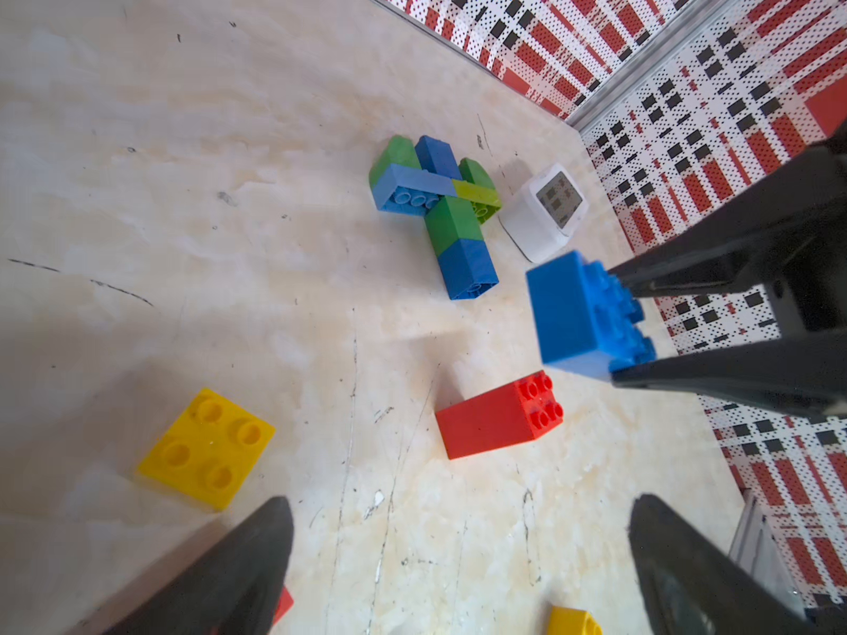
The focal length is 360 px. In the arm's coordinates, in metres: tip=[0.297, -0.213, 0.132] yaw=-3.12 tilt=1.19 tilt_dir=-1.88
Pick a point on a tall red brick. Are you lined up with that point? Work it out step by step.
Tall red brick: at (496, 420)
Spot straight below the gripper: (302, 542)
Gap right in the picture: about 0.080 m
Gap up in the picture: about 0.058 m
Picture right, in the arm's axes = (cos(yaw), sin(yaw)) = (cos(-3.12), sin(-3.12)) = (-1.000, -0.022)
Picture up, in the arm's axes = (-sin(yaw), cos(yaw)) = (0.022, -1.000)
Move = gap right * picture right + gap up * picture up = 0.080 * (-1.000, -0.022) + 0.058 * (0.022, -1.000) = (-0.079, -0.060) m
Goal = tip + move = (0.297, -0.213) + (-0.079, -0.060) = (0.218, -0.273) m
Length of the move = sqrt((-0.079)^2 + (-0.060)^2) = 0.099 m
Lined up (within 0.02 m)? 0.099 >= 0.02, so no
